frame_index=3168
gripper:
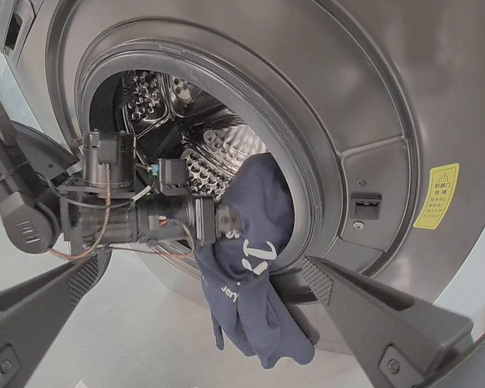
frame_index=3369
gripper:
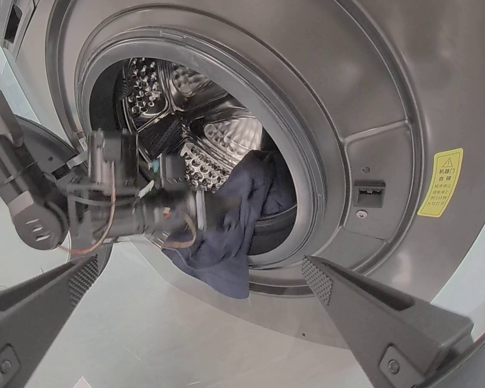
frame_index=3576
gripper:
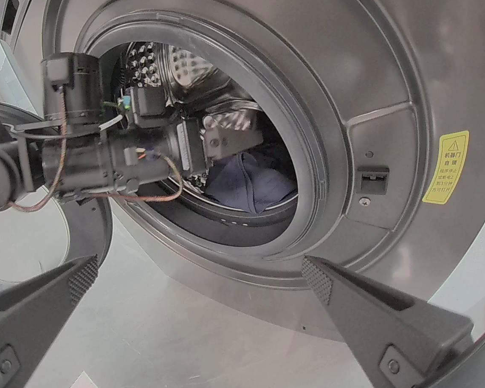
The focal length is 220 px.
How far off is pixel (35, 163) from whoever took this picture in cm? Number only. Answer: 13.5
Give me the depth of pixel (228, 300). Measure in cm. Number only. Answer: 52.1
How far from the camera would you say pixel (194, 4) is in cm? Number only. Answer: 10.3
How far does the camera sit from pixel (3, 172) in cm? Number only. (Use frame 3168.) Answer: 12.6
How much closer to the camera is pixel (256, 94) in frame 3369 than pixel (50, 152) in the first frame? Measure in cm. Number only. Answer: 12.9
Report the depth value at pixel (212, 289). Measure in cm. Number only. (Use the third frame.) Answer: 50.8
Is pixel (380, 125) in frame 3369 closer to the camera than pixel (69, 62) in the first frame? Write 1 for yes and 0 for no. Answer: 1
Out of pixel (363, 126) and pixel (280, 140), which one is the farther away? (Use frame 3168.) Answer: pixel (280, 140)
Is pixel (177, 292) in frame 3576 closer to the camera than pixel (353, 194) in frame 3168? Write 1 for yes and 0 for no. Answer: 0
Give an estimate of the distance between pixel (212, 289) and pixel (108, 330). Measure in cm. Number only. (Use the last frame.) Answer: 38.0
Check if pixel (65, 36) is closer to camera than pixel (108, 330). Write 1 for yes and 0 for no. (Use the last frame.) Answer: 1
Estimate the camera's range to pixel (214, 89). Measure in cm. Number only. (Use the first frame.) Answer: 13.4
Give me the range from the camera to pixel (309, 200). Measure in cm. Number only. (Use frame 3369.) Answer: 17.8
